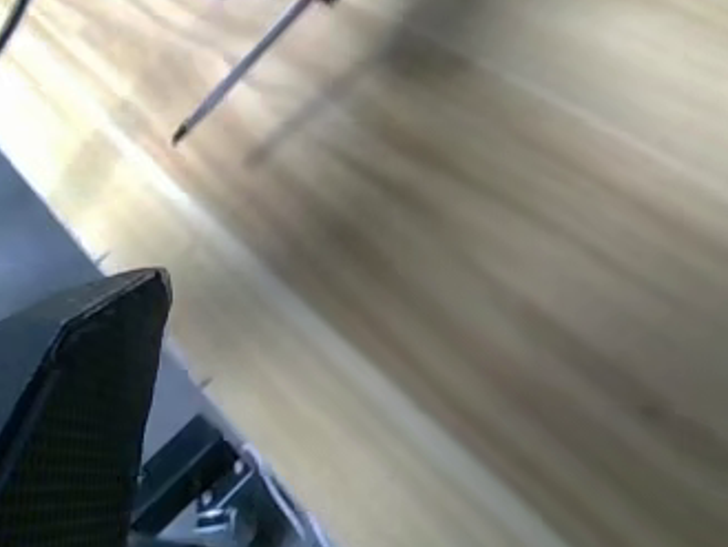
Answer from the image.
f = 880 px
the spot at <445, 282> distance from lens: 361 mm.
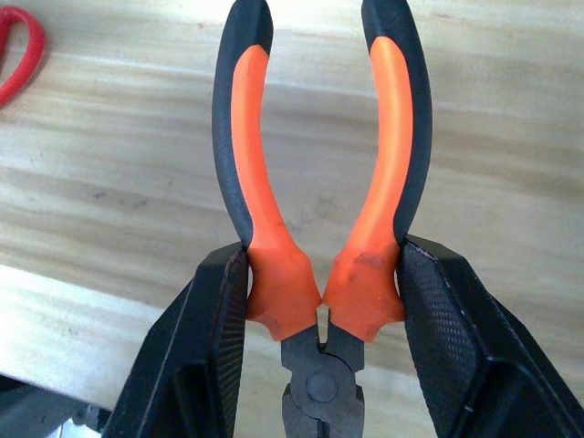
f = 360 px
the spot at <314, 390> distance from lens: 93 mm.
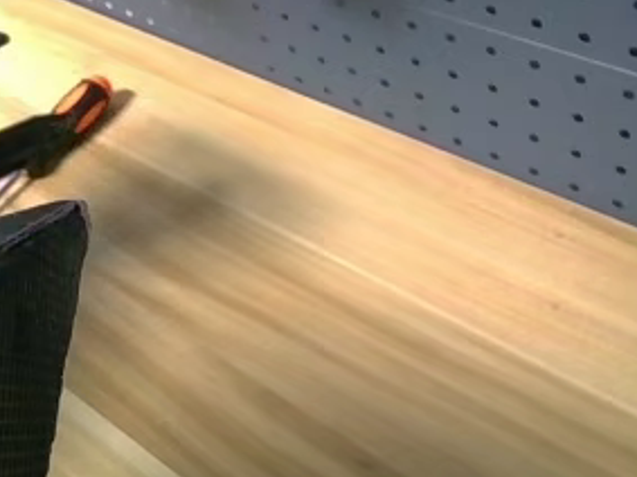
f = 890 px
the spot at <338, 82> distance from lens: 595 mm.
